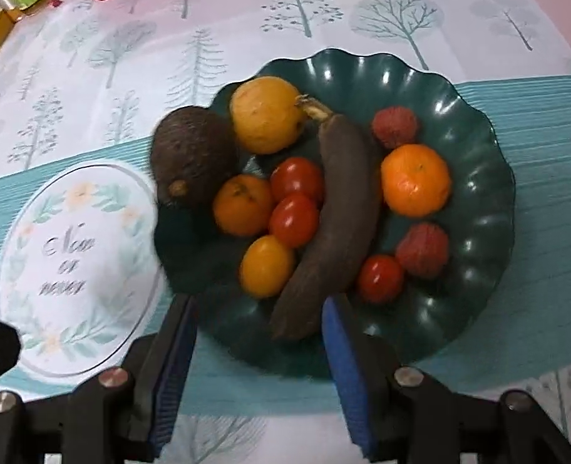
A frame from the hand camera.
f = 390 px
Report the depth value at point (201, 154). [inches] Roughly 8.7 inches.
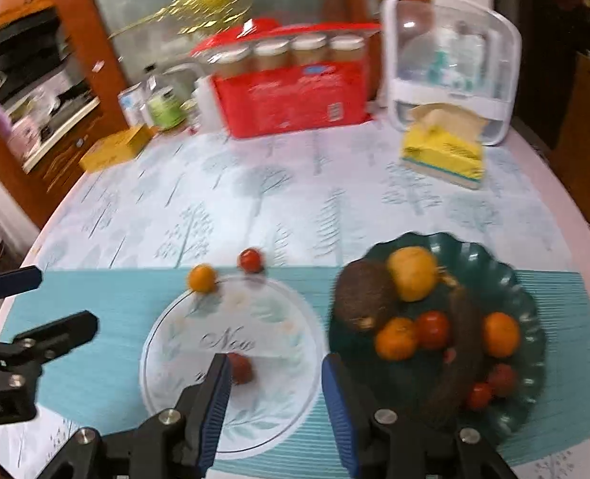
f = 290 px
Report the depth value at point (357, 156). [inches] Roughly 18.7 inches.
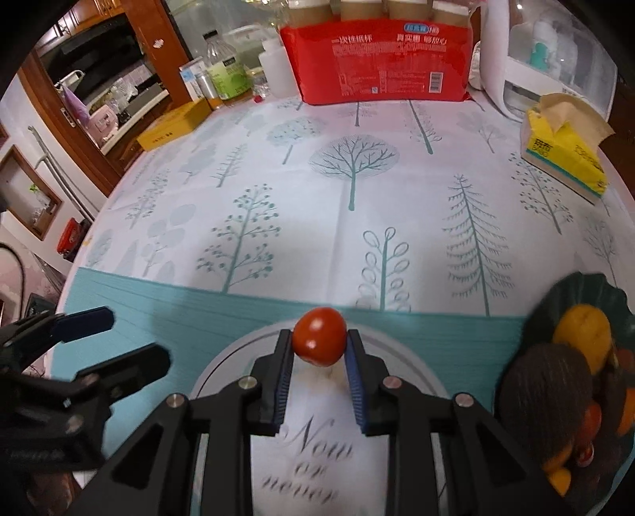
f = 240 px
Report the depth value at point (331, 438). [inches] Roughly 5.0 inches.
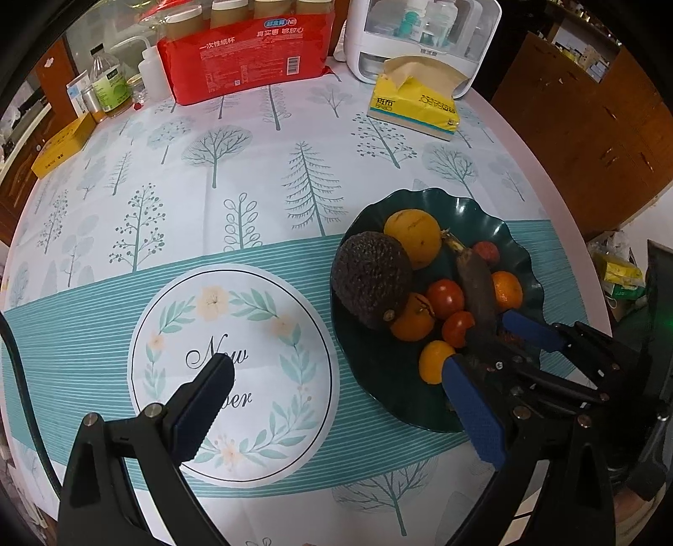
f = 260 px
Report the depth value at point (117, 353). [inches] Roughly 7.2 inches.
